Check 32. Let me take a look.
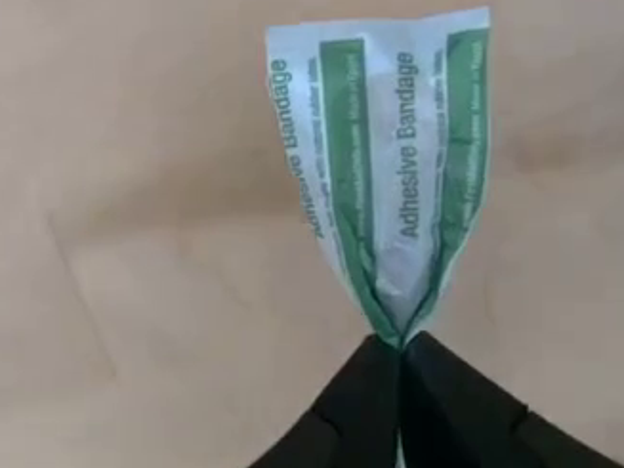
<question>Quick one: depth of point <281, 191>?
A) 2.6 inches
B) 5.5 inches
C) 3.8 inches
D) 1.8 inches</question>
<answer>B) 5.5 inches</answer>
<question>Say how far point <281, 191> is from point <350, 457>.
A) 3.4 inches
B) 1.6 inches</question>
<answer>A) 3.4 inches</answer>
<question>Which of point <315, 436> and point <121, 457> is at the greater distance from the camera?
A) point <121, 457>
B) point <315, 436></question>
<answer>A) point <121, 457></answer>
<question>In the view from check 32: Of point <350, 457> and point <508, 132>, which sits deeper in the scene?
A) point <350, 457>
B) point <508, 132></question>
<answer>B) point <508, 132></answer>
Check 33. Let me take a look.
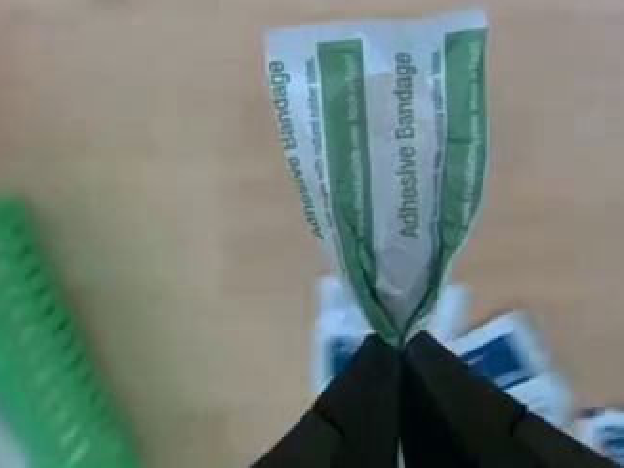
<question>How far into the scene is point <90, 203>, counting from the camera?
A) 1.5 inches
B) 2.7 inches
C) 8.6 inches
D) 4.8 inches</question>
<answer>C) 8.6 inches</answer>
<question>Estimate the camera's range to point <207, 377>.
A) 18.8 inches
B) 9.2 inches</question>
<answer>B) 9.2 inches</answer>
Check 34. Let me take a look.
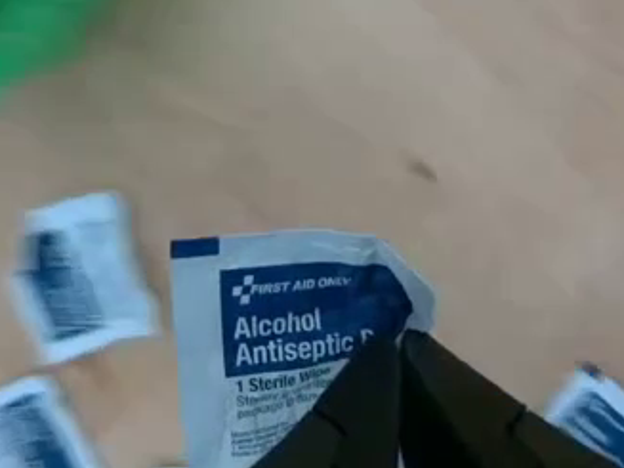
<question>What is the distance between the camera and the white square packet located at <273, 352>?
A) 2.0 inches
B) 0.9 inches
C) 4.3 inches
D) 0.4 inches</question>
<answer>C) 4.3 inches</answer>
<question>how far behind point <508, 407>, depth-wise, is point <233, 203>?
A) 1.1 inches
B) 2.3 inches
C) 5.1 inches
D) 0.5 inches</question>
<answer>C) 5.1 inches</answer>
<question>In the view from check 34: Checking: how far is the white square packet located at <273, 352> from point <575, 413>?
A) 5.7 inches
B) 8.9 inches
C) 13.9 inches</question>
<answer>A) 5.7 inches</answer>
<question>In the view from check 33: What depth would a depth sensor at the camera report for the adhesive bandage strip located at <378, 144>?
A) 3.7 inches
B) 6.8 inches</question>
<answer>A) 3.7 inches</answer>
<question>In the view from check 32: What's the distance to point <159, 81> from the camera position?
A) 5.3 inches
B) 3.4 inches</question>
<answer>A) 5.3 inches</answer>
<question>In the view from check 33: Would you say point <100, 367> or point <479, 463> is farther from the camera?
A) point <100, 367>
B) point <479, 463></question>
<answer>A) point <100, 367></answer>
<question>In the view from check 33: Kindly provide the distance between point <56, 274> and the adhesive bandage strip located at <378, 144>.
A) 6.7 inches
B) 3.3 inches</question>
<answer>A) 6.7 inches</answer>
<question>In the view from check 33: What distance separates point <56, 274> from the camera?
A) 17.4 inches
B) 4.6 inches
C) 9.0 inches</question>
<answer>C) 9.0 inches</answer>
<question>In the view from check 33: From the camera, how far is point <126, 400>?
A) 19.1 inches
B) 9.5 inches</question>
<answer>B) 9.5 inches</answer>
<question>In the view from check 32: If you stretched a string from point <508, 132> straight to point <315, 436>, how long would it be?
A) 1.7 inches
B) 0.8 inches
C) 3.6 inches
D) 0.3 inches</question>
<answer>C) 3.6 inches</answer>
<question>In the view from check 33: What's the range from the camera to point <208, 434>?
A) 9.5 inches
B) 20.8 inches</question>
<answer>A) 9.5 inches</answer>
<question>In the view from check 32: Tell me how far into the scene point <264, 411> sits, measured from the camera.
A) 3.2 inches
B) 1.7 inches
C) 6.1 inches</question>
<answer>C) 6.1 inches</answer>
